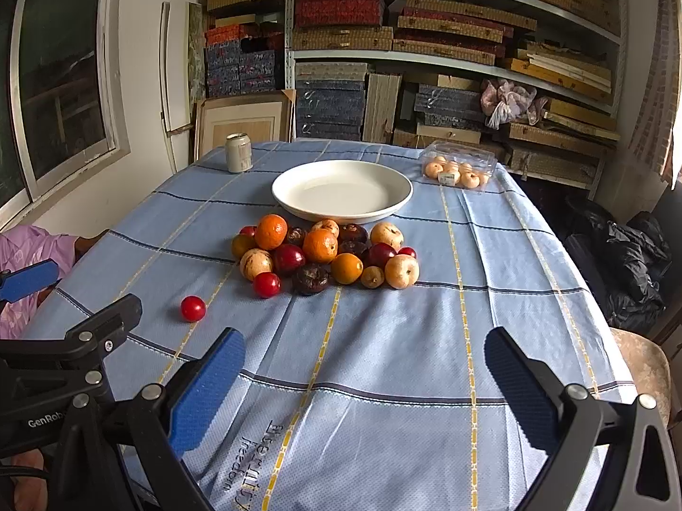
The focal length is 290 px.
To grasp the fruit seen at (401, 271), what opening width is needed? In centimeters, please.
4 centimeters
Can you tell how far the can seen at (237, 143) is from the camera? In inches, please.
24 inches
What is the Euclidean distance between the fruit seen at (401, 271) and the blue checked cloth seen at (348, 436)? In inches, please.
8 inches
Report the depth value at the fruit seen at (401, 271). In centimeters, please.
35 centimeters
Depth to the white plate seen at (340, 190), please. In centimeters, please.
57 centimeters
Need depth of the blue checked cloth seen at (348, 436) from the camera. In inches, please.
8 inches
